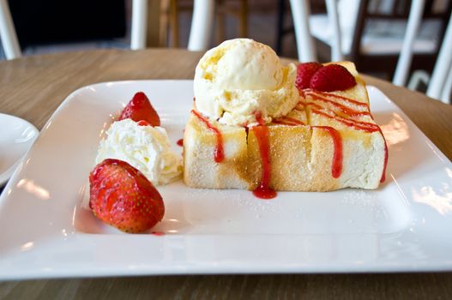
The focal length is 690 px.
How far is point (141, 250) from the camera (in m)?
0.29
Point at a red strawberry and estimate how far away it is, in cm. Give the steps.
Position in the image: (123, 197)
Endpoints: (93, 170), (155, 224)
Size in pixels = sqrt((155 - 93)^2 + (224 - 170)^2) = 82 px
Real size ≈ 3.9 cm
Distance from the camera = focal length * real size / size in pixels = 690 * 3.9 / 82 = 32.8 cm
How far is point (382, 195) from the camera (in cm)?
36.6
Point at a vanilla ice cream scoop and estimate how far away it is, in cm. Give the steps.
Position in the image: (244, 83)
Endpoints: (194, 80), (297, 89)
Size in pixels = sqrt((297 - 194)^2 + (89 - 80)^2) = 103 px
Real size ≈ 5.6 cm
Distance from the camera = focal length * real size / size in pixels = 690 * 5.6 / 103 = 37.5 cm
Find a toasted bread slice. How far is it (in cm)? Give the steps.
Position in the image: (295, 146)
Endpoints: (185, 163), (381, 134)
Size in pixels = sqrt((381 - 185)^2 + (163 - 134)^2) = 198 px
Real size ≈ 10.7 cm
Distance from the camera = focal length * real size / size in pixels = 690 * 10.7 / 198 = 37.3 cm
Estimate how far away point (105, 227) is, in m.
0.33
